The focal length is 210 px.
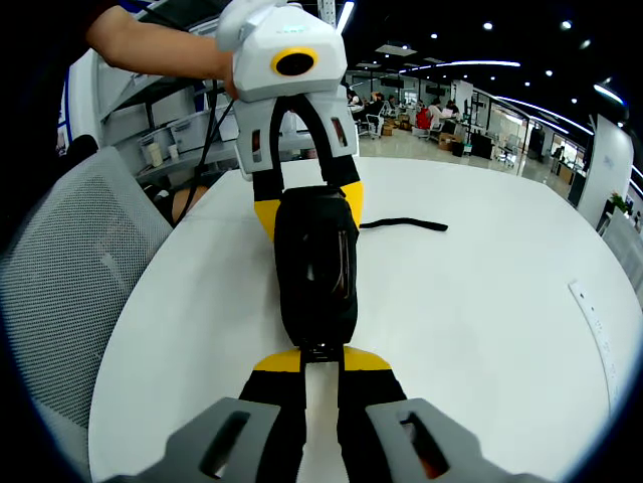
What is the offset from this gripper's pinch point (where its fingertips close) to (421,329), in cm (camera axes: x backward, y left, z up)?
(-1.4, -6.8, 0.2)

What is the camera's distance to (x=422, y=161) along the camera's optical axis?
1.487 ft

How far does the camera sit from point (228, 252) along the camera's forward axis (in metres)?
0.217

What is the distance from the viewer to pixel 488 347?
0.116m

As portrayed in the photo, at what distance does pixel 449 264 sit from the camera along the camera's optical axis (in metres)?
0.189

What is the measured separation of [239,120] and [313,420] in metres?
0.208

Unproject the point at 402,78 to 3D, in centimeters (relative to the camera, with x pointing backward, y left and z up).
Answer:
(-398.6, -204.2, 447.8)

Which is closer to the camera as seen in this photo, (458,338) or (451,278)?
(458,338)

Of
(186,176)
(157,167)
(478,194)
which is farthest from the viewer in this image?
(186,176)

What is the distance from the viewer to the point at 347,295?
0.343 ft

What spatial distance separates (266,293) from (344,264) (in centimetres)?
9.4

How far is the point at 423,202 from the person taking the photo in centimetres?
28.5

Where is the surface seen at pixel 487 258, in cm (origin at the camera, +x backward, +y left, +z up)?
(-19.0, -18.6, -1.0)

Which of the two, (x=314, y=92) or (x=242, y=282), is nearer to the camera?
(x=314, y=92)

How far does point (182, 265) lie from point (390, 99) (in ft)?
19.800

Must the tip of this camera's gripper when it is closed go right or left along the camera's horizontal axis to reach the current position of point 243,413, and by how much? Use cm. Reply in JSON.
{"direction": "left", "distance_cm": 2.9}

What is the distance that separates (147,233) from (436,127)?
17.490ft

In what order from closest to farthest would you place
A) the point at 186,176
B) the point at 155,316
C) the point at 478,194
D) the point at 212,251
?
the point at 155,316 → the point at 212,251 → the point at 478,194 → the point at 186,176

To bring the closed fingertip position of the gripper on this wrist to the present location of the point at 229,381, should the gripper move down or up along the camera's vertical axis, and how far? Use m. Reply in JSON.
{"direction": "down", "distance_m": 0.028}

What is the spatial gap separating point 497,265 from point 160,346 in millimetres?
345

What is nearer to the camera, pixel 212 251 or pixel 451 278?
pixel 451 278

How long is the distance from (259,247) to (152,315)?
0.455 feet

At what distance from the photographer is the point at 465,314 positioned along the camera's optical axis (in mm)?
143

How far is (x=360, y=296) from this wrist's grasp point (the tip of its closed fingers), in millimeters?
54

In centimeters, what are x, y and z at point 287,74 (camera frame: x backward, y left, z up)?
(-10.4, 2.4, 11.4)

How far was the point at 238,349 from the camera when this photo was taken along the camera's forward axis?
5.24 inches

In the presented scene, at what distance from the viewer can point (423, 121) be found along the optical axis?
12.605ft
